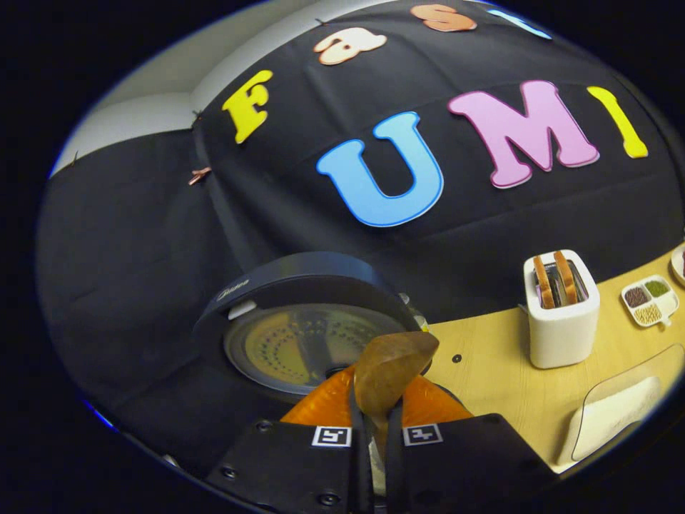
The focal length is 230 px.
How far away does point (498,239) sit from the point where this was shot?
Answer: 48.7 cm
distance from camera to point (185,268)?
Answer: 86.0 cm
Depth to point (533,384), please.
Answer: 24.1 cm
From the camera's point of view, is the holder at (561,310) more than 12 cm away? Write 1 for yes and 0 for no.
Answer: 1
